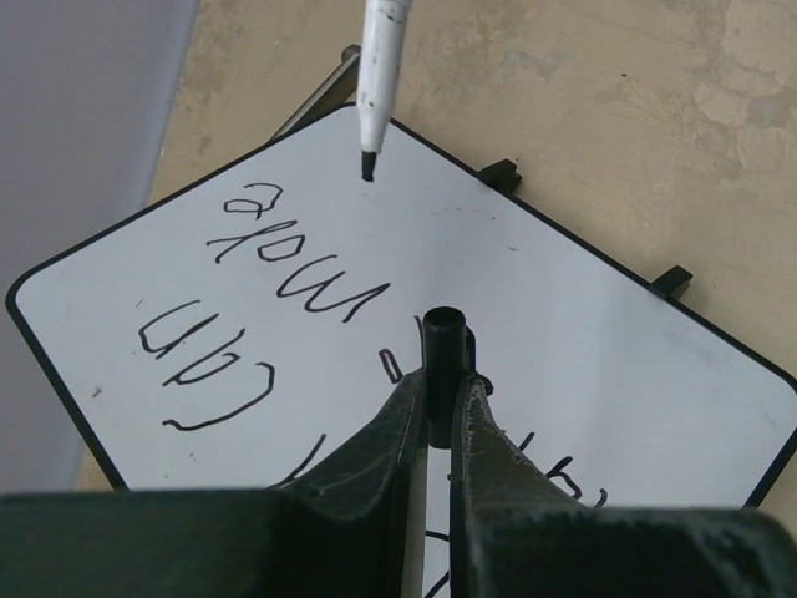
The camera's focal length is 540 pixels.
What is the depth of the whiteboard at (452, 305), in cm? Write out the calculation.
Real size ≈ 43.7 cm
Edge pixels: (12, 289), (694, 314)
Apparent size = √((694 - 12)² + (314 - 289)²) = 682 px
Distance from the camera = focal length · real size / apparent size = 540 · 43.7 / 682 = 34.6 cm
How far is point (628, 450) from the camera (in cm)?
27.8
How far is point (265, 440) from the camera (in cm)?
28.4
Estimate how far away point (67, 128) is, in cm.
55.5
